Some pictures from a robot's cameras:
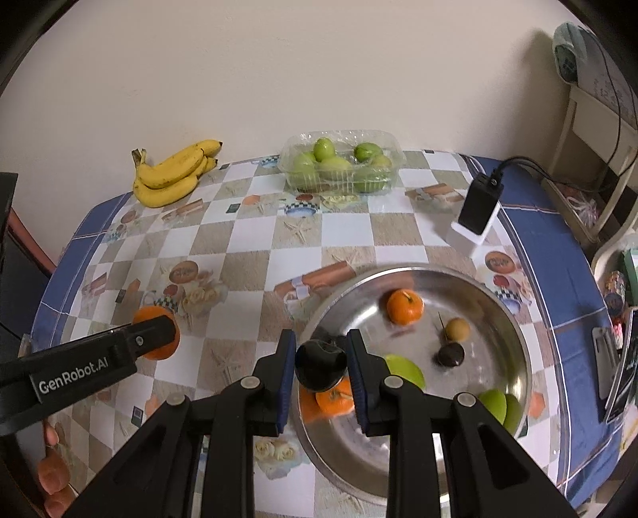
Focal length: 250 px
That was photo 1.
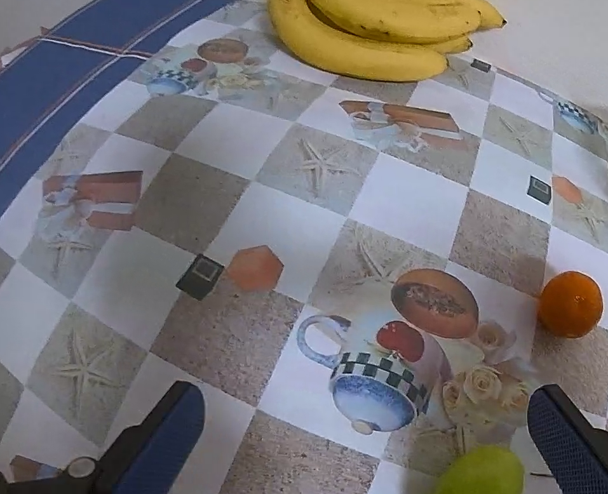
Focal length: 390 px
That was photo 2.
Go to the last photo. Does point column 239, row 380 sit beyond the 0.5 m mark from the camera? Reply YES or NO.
NO
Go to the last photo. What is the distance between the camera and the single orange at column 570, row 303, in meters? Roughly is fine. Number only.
0.18
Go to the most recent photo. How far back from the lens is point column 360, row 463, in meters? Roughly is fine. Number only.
0.17
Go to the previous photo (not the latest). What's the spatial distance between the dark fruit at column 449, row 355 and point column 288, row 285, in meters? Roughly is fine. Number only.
0.19
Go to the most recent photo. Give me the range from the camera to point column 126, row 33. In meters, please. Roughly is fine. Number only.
0.38
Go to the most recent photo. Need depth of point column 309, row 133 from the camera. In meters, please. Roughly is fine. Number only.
0.28
